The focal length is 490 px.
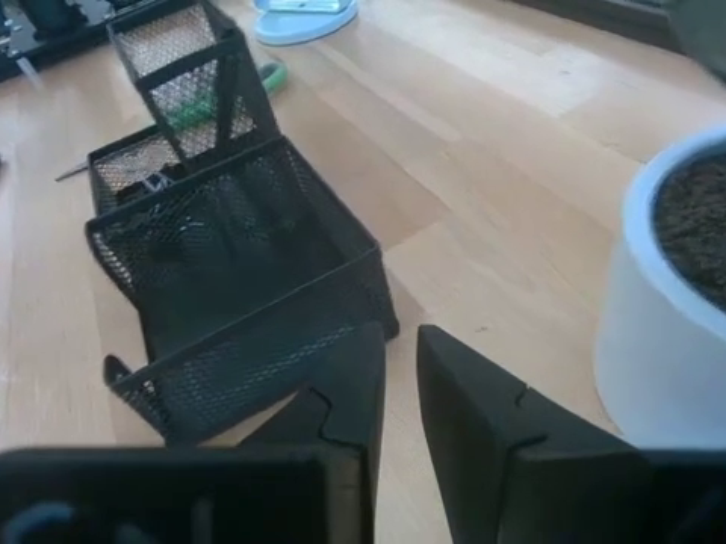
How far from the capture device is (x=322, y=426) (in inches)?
2.47

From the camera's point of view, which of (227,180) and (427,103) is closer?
(227,180)

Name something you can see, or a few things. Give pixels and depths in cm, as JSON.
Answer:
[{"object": "organizer", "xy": [232, 280], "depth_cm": 25.4}, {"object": "pot", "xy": [723, 302], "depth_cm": 11.4}]

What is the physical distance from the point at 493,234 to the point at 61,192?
0.314 metres

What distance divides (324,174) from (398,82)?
0.115 meters

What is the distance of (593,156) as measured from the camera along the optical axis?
269 millimetres

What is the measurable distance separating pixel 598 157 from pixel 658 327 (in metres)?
0.168

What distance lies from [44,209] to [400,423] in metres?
0.310

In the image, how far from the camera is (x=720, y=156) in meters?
0.147

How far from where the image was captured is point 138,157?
1.009 ft

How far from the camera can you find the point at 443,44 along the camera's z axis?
40.0 centimetres

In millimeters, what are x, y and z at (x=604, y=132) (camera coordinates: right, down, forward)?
(137, -80, 280)

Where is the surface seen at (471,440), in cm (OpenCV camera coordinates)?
(1.6, 2.5, 7.4)

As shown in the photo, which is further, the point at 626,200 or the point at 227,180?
the point at 227,180

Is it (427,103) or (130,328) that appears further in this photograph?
(427,103)

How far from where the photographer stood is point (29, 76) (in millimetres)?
566

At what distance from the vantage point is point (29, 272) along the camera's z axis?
30.0 cm

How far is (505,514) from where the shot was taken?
63 millimetres
